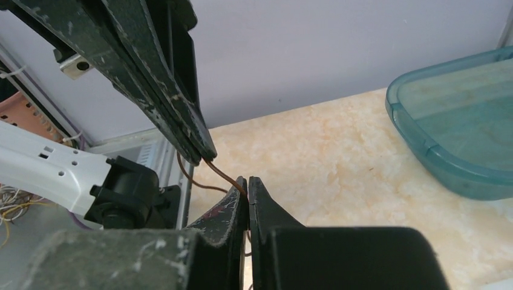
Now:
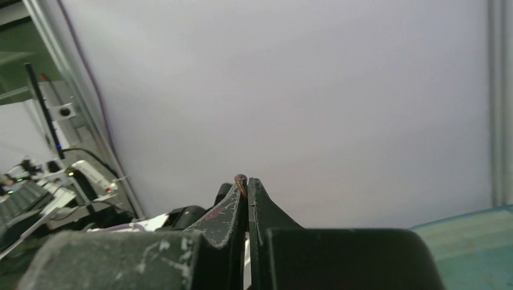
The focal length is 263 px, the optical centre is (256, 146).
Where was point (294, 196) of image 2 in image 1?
[248, 37]
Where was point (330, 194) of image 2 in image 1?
[299, 34]
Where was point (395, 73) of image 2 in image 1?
out of view
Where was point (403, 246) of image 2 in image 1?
on the gripper
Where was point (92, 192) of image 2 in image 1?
out of view
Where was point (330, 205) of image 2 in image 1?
[298, 53]
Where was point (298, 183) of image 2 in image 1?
[254, 15]
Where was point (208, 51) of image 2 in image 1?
out of view
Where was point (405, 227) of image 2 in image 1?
[386, 85]
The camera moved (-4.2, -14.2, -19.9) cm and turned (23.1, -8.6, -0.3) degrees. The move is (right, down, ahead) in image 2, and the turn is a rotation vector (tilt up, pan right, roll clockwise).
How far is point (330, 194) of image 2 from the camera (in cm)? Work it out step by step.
Same point in image 1: (299, 34)
Lens distortion: small
With the camera's turn undone = (299, 34) rotated by (-23.1, 8.6, 0.3) degrees = (336, 145)
Shift in y = 145 - 194 = -49 px
Pixels from centre = 145 - 146 = -1 px
Depth = (focal length * move down - pixels from centre * move ahead) / shift = (263 * (-14.2) - (-1) * (-19.9)) / (-49) = (-3734.6 - 19.9) / (-49) = -3754.5 / (-49) = 76.6 cm
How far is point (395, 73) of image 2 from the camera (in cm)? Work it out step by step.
Same point in image 1: out of view, so can't triangulate
Depth ≈ 64.4 cm
